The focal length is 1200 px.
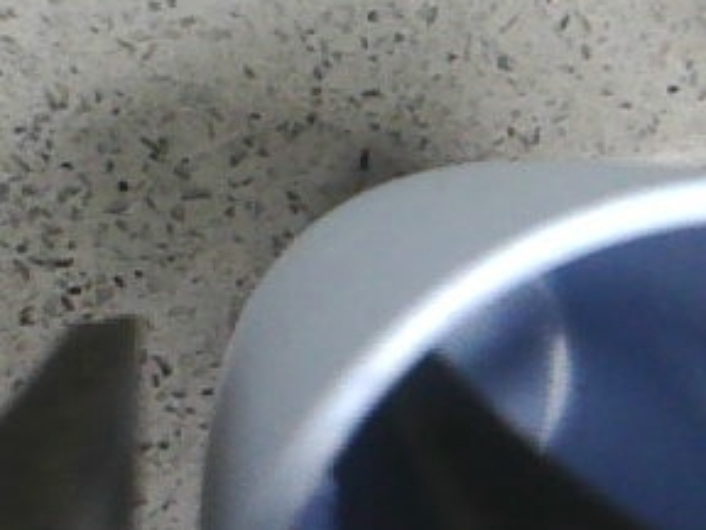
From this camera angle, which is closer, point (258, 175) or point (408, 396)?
point (408, 396)

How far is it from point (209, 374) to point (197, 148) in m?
0.04

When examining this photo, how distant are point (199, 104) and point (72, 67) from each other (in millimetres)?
21

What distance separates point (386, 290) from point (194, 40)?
9.0cm

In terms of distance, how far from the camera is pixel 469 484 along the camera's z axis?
92mm

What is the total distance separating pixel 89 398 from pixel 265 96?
9.6 centimetres

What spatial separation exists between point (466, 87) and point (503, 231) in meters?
0.09

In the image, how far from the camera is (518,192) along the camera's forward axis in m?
0.13

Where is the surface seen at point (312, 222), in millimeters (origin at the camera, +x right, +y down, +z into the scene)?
(-6, -7, 190)

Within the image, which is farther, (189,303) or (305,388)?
(189,303)

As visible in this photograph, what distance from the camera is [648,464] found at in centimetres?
16.8

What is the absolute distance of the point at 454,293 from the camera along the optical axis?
0.326 feet

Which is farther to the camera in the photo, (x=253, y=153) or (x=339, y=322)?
(x=253, y=153)

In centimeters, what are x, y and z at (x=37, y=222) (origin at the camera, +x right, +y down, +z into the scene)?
(-4.8, -0.6, 18.0)

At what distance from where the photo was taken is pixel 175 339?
0.18 m

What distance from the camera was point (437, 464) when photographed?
0.10m

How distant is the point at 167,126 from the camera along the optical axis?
18.5 centimetres

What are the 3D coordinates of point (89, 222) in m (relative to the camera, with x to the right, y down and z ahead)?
(-0.040, -0.006, 0.182)

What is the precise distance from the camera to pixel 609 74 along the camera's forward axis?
205mm

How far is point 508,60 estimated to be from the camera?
20.0 cm

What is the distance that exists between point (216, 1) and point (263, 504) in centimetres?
11.2
